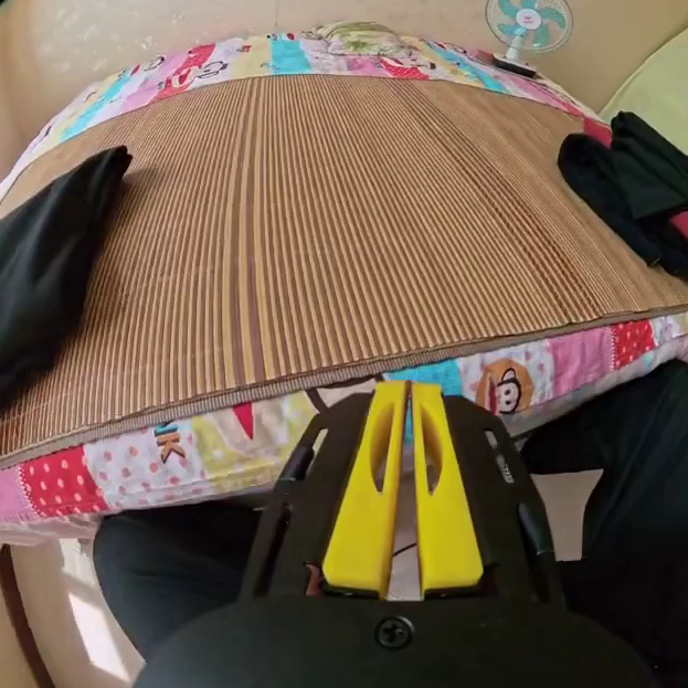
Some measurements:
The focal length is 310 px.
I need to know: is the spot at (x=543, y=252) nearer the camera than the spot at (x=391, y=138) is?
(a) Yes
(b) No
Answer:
(a) Yes
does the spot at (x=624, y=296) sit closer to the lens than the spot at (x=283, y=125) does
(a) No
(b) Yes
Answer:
(b) Yes
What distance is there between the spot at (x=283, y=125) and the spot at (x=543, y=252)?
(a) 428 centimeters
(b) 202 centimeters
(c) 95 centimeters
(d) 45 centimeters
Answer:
(d) 45 centimeters
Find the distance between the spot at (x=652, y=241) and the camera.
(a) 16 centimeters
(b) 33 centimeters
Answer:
(b) 33 centimeters
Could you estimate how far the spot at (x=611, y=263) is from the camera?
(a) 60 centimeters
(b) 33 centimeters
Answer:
(b) 33 centimeters
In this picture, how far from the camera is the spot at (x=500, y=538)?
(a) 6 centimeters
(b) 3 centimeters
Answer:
(a) 6 centimeters
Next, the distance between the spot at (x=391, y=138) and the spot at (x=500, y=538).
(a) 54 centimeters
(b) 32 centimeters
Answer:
(a) 54 centimeters
